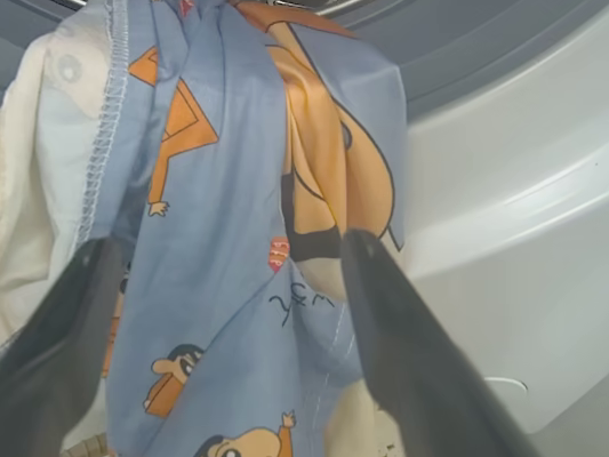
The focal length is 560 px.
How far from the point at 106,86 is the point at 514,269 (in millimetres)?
204

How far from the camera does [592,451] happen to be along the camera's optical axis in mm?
476

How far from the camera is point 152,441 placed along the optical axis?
208 mm

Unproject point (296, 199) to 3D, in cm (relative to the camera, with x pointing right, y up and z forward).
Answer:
(-0.3, 1.0, 19.1)

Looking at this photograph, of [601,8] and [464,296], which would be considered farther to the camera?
[464,296]

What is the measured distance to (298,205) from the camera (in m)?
0.191

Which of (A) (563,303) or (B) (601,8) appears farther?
(A) (563,303)

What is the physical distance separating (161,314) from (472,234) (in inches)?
5.66

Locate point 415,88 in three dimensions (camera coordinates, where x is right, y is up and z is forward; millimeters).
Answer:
(41, 52, 210)

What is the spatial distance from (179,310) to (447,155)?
122mm

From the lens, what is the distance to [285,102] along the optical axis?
0.182 metres

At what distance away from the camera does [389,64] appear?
0.198 metres

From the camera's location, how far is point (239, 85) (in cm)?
17.8

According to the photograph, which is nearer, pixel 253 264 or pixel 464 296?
pixel 253 264

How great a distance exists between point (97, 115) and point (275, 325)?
88 millimetres

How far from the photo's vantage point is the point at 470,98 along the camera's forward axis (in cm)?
21.1

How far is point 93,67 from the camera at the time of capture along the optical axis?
16.0 cm

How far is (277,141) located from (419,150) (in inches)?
2.78

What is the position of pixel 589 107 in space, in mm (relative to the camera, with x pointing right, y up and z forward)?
(111, 48, 227)

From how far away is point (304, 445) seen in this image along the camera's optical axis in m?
0.197
